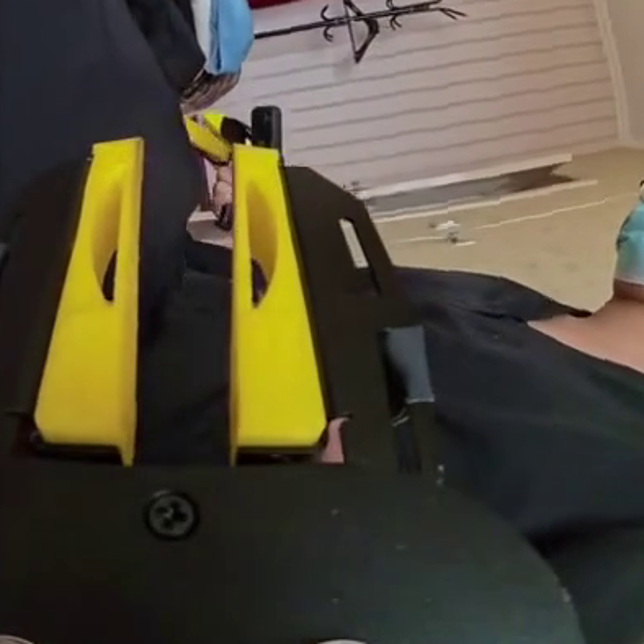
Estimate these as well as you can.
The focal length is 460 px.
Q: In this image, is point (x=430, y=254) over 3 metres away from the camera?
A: No.
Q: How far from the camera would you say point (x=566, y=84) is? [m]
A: Approximately 2.66 metres.
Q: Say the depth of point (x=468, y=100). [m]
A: Approximately 2.67 metres.
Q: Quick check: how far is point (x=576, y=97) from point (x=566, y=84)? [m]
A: Approximately 0.11 metres.
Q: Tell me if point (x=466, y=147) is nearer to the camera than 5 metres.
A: Yes.
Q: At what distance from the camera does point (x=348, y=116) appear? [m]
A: Approximately 2.69 metres.
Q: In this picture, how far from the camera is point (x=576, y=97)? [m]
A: Approximately 2.69 metres.
